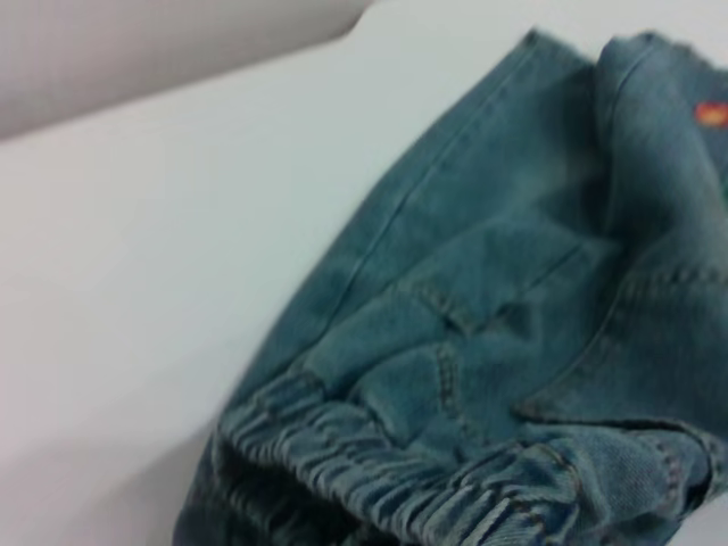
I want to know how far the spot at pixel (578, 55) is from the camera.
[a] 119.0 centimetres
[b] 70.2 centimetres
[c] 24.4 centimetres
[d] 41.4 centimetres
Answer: [d]
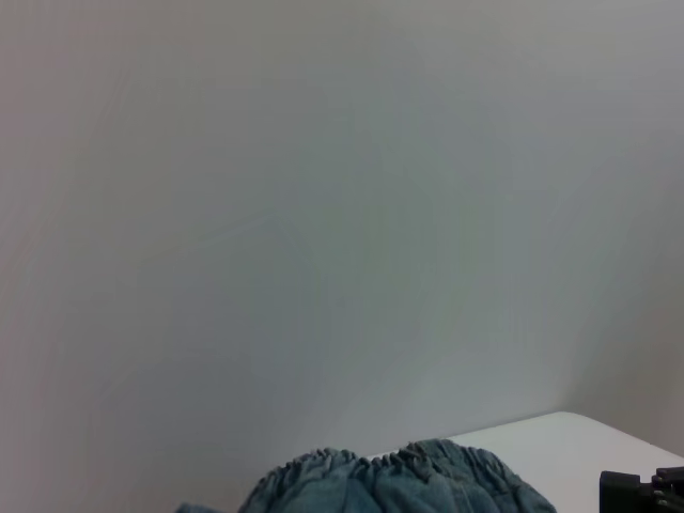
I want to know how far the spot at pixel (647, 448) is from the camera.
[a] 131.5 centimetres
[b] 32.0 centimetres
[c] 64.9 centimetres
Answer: [c]
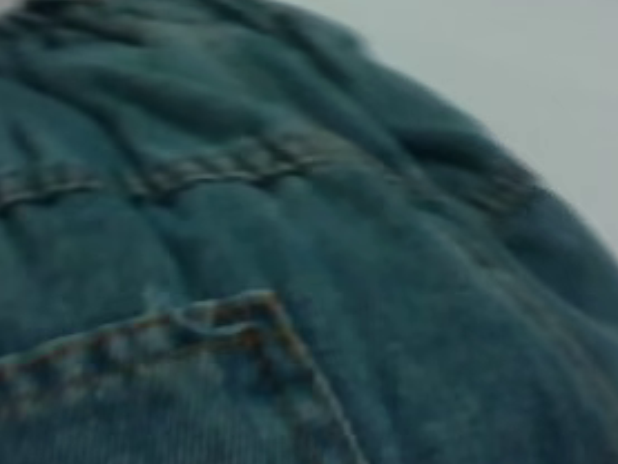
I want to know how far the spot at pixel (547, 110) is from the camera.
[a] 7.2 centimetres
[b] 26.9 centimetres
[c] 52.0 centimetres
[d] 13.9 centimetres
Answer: [c]
